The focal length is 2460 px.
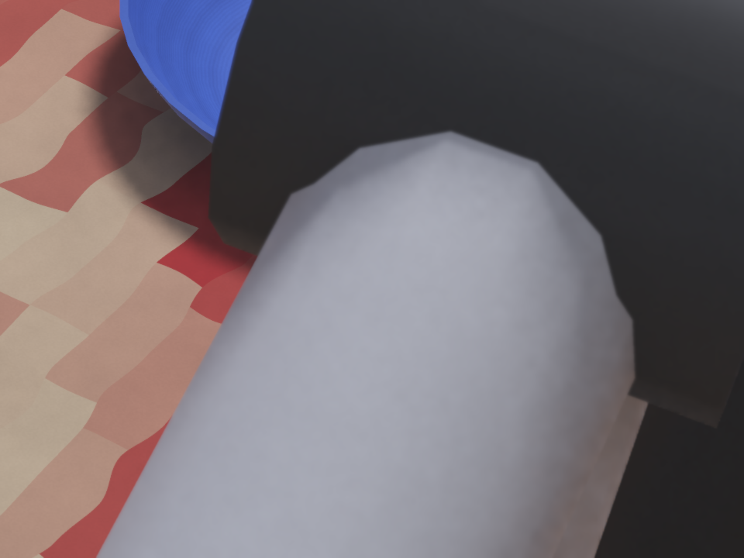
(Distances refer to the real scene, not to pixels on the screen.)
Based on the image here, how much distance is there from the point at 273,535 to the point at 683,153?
0.072 metres

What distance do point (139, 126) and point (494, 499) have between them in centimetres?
56.8

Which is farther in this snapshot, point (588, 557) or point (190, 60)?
point (190, 60)

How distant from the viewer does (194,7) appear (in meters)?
0.893

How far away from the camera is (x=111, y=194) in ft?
2.728

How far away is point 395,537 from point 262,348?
3.1 centimetres

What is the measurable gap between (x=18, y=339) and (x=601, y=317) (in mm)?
475

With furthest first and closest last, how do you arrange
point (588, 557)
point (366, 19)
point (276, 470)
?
point (588, 557), point (366, 19), point (276, 470)

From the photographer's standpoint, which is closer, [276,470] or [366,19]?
[276,470]

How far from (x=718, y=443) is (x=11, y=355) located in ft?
1.085

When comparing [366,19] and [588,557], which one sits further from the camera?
[588,557]

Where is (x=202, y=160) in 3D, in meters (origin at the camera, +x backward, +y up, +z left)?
(-0.852, 0.041, 0.059)

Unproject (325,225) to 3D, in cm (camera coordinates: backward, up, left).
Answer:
(-31.9, 0.7, 0.6)

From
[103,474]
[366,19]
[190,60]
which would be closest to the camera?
[366,19]

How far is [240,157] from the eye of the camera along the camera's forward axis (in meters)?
0.329

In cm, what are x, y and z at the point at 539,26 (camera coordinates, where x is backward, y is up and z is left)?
(-31.6, 3.2, -2.2)

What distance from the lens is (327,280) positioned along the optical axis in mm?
313

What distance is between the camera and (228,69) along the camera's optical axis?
2.906ft

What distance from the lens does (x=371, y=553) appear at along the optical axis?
29.7cm

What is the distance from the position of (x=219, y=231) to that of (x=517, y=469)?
0.065m

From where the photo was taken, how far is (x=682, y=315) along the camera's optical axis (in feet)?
1.048

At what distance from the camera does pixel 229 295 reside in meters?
0.804

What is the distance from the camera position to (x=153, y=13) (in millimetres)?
871
